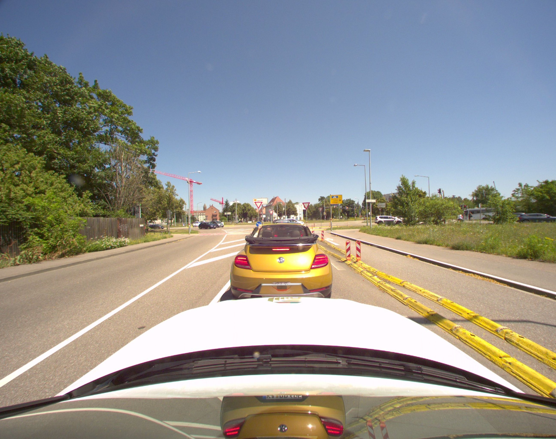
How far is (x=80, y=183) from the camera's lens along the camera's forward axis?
53.5ft

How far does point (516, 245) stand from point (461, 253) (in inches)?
71.0

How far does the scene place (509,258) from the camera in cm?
642

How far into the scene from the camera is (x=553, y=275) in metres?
4.76

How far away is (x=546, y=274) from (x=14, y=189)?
766 inches

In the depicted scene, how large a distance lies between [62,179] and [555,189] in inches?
2895

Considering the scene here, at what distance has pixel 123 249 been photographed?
1280cm

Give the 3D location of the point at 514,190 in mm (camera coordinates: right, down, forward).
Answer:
(52938, -6185, 47429)

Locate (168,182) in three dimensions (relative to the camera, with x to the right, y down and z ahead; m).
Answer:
(-19.88, -6.26, 36.60)

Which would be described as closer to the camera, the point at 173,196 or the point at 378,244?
the point at 378,244

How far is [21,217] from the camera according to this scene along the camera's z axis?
347 inches

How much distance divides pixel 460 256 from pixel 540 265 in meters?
1.74

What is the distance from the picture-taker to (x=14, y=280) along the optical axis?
6383 millimetres

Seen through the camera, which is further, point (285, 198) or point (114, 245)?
point (285, 198)

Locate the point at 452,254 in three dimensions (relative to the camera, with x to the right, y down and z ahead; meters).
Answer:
(6.16, 1.31, 7.52)

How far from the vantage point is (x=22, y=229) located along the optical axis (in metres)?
9.13

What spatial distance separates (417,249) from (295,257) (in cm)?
799

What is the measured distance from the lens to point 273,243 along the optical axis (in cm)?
377

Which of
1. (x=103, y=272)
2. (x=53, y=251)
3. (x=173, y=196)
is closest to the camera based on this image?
(x=103, y=272)

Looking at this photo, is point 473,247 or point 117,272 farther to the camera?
point 473,247

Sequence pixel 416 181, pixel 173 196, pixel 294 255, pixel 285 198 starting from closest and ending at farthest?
1. pixel 294 255
2. pixel 416 181
3. pixel 173 196
4. pixel 285 198

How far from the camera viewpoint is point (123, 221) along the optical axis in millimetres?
15775

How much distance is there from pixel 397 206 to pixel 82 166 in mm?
29213
